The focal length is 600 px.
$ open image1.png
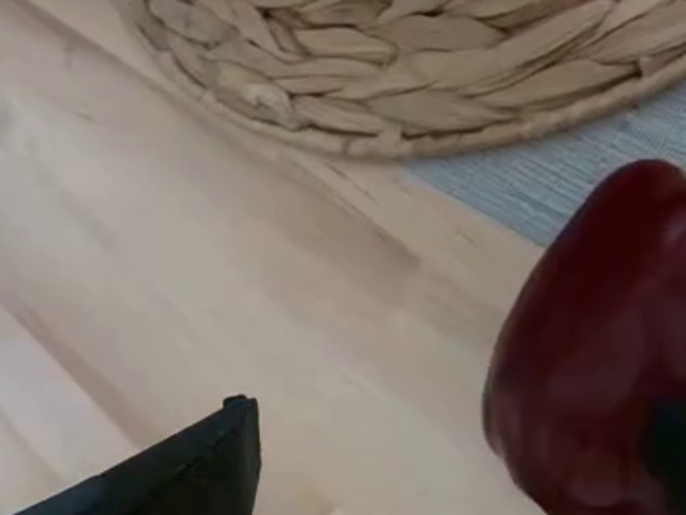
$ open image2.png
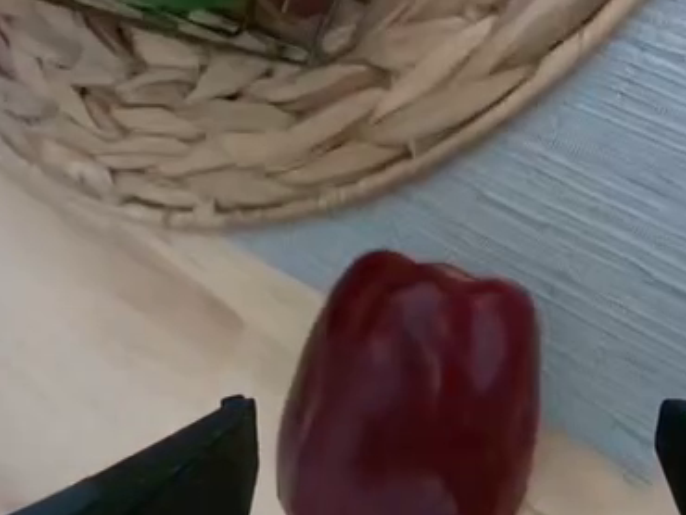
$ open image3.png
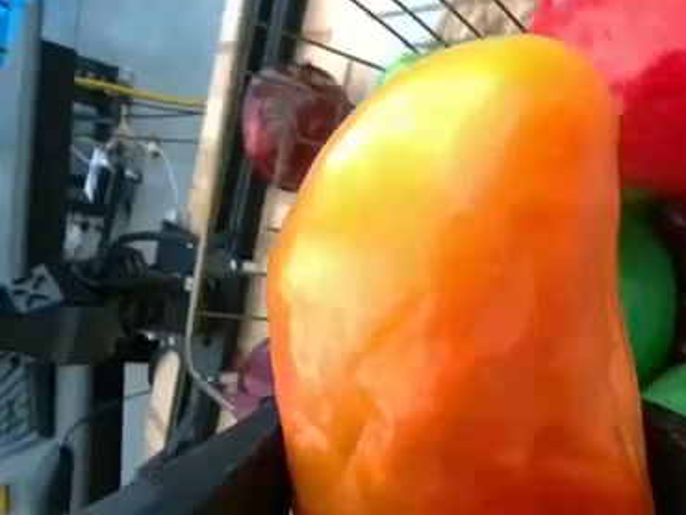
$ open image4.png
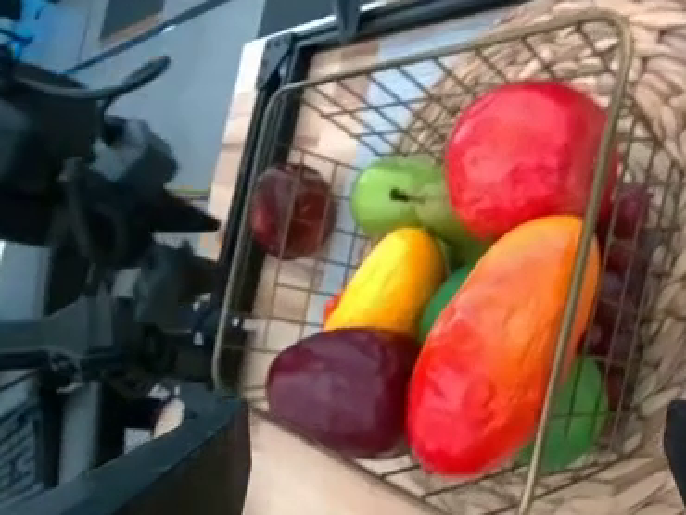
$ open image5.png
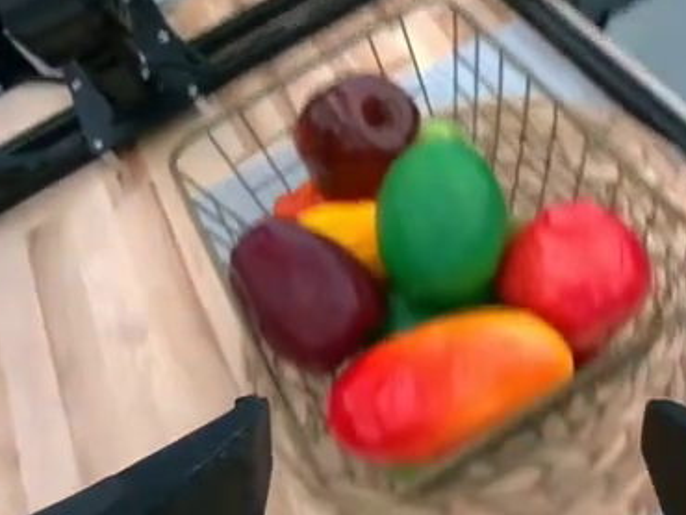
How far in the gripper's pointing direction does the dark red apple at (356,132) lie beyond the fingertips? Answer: 28.5 cm ahead.
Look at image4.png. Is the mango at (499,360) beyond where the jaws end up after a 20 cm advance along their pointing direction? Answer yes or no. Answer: no
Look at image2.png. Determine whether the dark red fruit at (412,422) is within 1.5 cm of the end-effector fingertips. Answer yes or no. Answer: no
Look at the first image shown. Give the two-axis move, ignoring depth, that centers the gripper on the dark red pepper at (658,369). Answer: Move 3.7 cm to the right and 0.7 cm up.
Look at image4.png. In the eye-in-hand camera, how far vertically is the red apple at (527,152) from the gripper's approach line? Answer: Should be 3.3 cm up.
